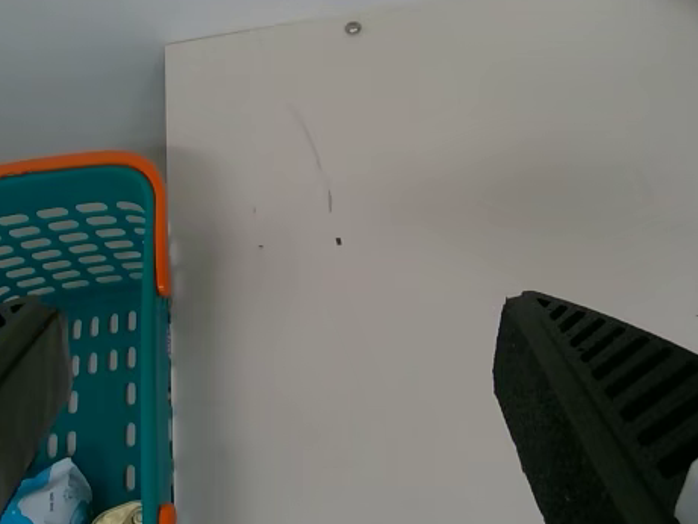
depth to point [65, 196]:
450 millimeters
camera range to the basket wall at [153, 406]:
334 millimeters
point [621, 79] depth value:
479 millimeters
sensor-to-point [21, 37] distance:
484 millimeters
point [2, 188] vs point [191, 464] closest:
Point [191, 464]
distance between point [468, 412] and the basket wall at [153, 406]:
195 millimeters
